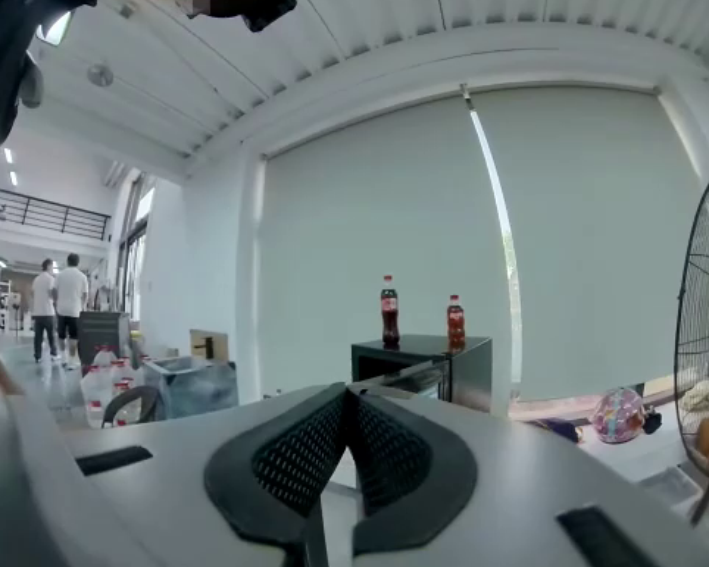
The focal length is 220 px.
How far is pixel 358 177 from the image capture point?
1.357 m

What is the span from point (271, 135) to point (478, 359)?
1.995 metres

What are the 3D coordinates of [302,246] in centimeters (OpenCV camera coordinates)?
(-36.2, -25.9, 149.8)

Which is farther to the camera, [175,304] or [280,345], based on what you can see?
[175,304]

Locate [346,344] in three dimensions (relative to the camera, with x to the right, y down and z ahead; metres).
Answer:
(-0.048, 0.373, 1.328)

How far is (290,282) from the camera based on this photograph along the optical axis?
1.517m

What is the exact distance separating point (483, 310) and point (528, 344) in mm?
295

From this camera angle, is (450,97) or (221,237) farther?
(221,237)

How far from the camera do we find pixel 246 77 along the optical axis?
45.66 inches

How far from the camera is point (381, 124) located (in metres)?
1.309

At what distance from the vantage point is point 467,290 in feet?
3.538

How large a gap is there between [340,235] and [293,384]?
1.077 m

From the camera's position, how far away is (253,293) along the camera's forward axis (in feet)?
5.327

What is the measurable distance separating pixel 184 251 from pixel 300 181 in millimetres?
1371

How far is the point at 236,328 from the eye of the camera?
1.453m

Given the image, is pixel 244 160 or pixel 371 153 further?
pixel 244 160

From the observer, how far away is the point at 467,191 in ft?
3.581
